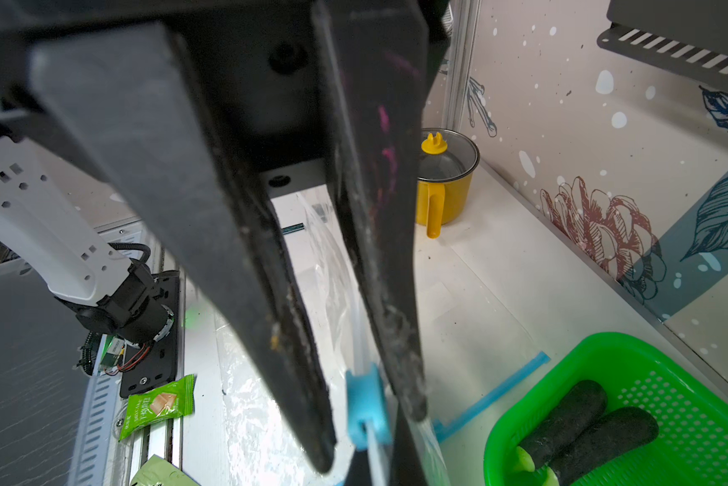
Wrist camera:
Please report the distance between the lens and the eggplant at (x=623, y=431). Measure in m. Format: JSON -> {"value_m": 0.334}
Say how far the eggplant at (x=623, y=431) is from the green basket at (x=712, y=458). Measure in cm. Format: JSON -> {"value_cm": 8.3}
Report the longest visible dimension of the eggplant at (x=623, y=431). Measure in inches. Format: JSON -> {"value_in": 5.7}
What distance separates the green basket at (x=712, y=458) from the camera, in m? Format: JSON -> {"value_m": 0.310}
